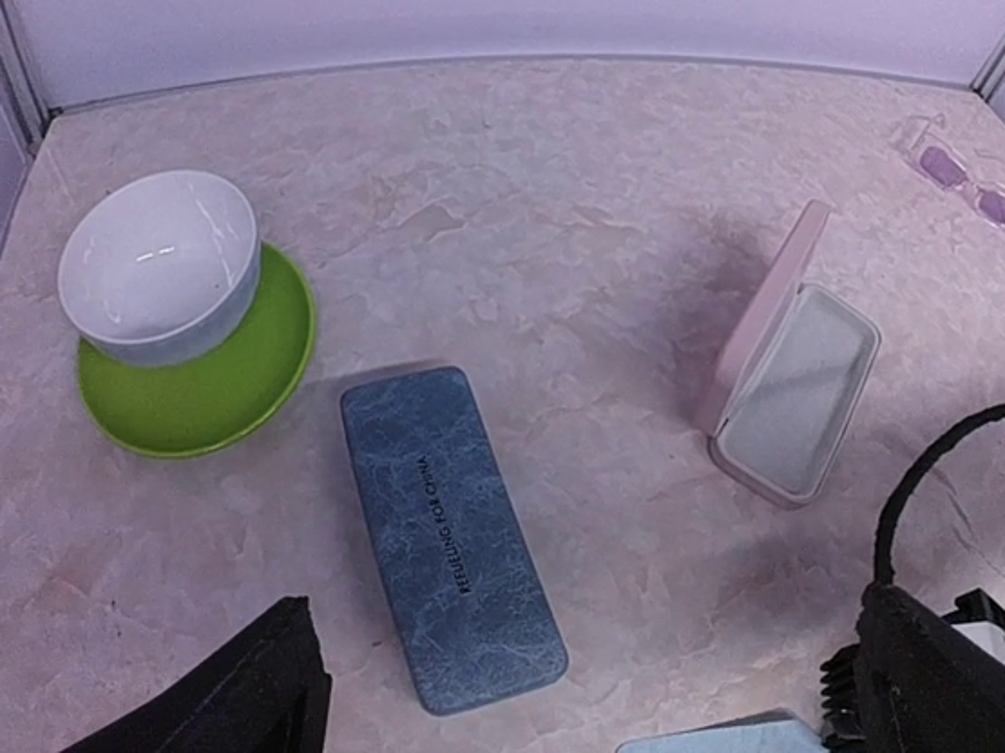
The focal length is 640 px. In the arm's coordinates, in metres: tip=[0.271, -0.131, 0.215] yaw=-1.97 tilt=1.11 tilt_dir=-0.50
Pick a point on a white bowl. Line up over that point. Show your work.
White bowl: pixel (158, 274)
Going straight down, the gripper lands at: (503, 695)
Gap right in the image: about -0.217 m
Gap up in the image: about 0.200 m
Image right, in the arm's axes = (cos(yaw), sin(yaw)) = (cos(-1.97), sin(-1.97)) = (-0.389, -0.921)
Image up, in the arm's axes = (-sin(yaw), cos(yaw)) = (0.921, -0.389)
Move = gap right * image right + gap up * image up = -0.217 * (-0.389, -0.921) + 0.200 * (0.921, -0.389) = (0.269, 0.122) m
Target = tip + move = (0.271, -0.131) + (0.269, 0.122) = (0.540, -0.009) m
Distance to move = sqrt(0.269^2 + 0.122^2) = 0.295 m
Lined up before the move (within 0.02 m)? 0.295 >= 0.02, so no
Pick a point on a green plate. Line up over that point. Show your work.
Green plate: pixel (187, 409)
Going straight down, the gripper lands at: (503, 695)
Gap right in the image: about -0.179 m
Gap up in the image: about 0.128 m
Image right, in the arm's axes = (cos(yaw), sin(yaw)) = (cos(-1.97), sin(-1.97)) = (-0.389, -0.921)
Image up, in the arm's axes = (-sin(yaw), cos(yaw)) = (0.921, -0.389)
Move = gap right * image right + gap up * image up = -0.179 * (-0.389, -0.921) + 0.128 * (0.921, -0.389) = (0.188, 0.115) m
Target = tip + move = (0.271, -0.131) + (0.188, 0.115) = (0.459, -0.016) m
Distance to move = sqrt(0.188^2 + 0.115^2) = 0.220 m
Lined up before the move (within 0.02 m)? 0.220 >= 0.02, so no
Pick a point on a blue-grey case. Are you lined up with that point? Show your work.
Blue-grey case: pixel (480, 636)
Going straight down, the gripper lands at: (503, 695)
Gap right in the image: about -0.011 m
Gap up in the image: about 0.026 m
Image right, in the arm's axes = (cos(yaw), sin(yaw)) = (cos(-1.97), sin(-1.97)) = (-0.389, -0.921)
Image up, in the arm's axes = (-sin(yaw), cos(yaw)) = (0.921, -0.389)
Move = gap right * image right + gap up * image up = -0.011 * (-0.389, -0.921) + 0.026 * (0.921, -0.389) = (0.028, 0.000) m
Target = tip + move = (0.271, -0.131) + (0.028, 0.000) = (0.299, -0.131) m
Distance to move = sqrt(0.028^2 + 0.000^2) = 0.028 m
Lined up (within 0.02 m)? 0.028 >= 0.02, so no
